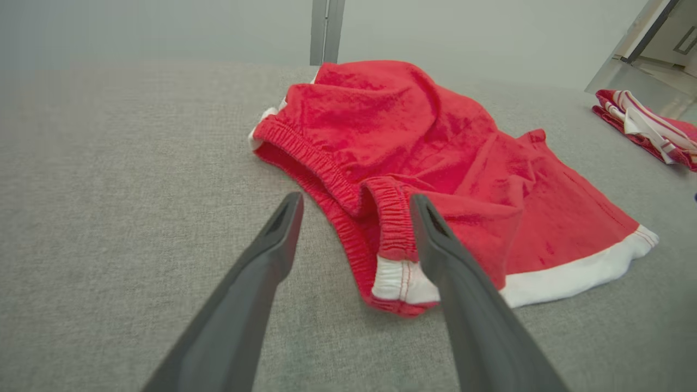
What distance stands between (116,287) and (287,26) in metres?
0.653

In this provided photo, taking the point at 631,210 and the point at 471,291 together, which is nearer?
the point at 471,291

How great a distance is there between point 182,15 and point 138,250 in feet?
2.065

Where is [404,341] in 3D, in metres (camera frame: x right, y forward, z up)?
(0.032, 0.151, -0.091)

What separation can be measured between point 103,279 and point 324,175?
144 millimetres

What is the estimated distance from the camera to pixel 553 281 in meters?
0.182

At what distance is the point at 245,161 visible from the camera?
219 millimetres

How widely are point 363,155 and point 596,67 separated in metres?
1.174

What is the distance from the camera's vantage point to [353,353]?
0.142m

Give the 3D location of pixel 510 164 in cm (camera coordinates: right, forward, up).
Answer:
(14.3, 23.3, 1.8)

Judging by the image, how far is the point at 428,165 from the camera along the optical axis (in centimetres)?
22.2

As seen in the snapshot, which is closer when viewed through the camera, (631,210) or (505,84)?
(631,210)

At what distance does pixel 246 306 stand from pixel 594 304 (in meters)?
0.250

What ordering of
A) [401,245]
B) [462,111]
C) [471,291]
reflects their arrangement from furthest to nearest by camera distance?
[462,111] → [401,245] → [471,291]

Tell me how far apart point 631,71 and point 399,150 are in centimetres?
437.8

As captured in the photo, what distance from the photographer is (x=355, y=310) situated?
156 millimetres

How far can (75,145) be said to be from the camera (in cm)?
20.9

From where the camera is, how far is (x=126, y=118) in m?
0.241

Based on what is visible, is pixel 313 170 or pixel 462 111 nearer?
pixel 313 170

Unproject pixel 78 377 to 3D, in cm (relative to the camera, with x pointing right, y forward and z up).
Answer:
(-12.8, 11.3, -9.1)

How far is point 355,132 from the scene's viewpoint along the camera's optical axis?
22.4 cm

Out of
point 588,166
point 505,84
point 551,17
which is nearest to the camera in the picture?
point 588,166

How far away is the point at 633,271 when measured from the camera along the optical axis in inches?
8.36
